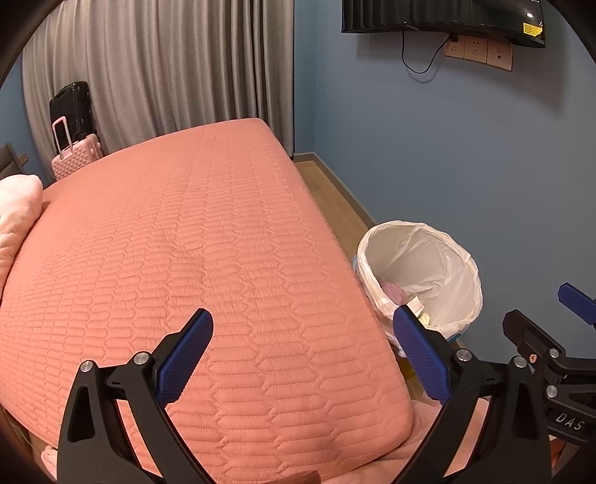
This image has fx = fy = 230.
Question: how far the spot near (465,260) from the salmon quilted bed near (209,238)
Measure in centimetres. Use a full sentence.
Answer: Measured point to point, the spot near (465,260) and the salmon quilted bed near (209,238) are 49.1 cm apart.

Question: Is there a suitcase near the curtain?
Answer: Yes, there is a suitcase near the curtain.

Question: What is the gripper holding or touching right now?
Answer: Nothing, its jaws are empty.

Question: How much further from the camera does the salmon quilted bed near (209,238) appear to be than point (133,287)? Measure in centimetres. Use a full sentence.
Answer: The depth gap between point (133,287) and the farther salmon quilted bed near (209,238) is 9.0 cm.

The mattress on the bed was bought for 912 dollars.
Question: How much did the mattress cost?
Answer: 912 dollars

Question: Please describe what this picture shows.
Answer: A bedroom with a salmon-pink quilted bed, grey curtains, suitcases, a lined trash bin by a blue wall and a wall-mounted screen, with black and blue grippers in the foreground.

Question: how far apart point (170,149) and point (441,283)
Measure in centimetres. Use a full sentence.
Answer: The direct distance between point (170,149) and point (441,283) works out to 105.8 cm.

